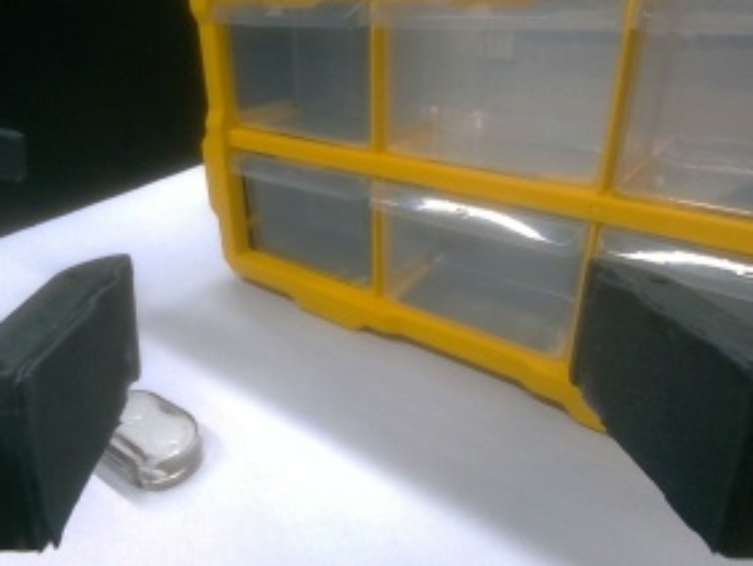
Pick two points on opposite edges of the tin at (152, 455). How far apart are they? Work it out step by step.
Real size ≈ 4.5 cm
Edge pixels: (139, 486), (175, 403)
Size in the image = √((175 - 139)² + (486 - 403)²) = 90 px
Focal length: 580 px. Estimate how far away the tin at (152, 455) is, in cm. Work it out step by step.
Distance = focal length × real size / size in the image = 580 × 4.5 / 90 = 29.0 cm
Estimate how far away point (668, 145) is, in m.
0.24
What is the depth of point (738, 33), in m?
0.20
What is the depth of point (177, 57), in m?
0.67
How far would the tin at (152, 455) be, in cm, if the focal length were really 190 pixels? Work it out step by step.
Distance = focal length × real size / size in the image = 190 × 4.5 / 90 = 9.5 cm
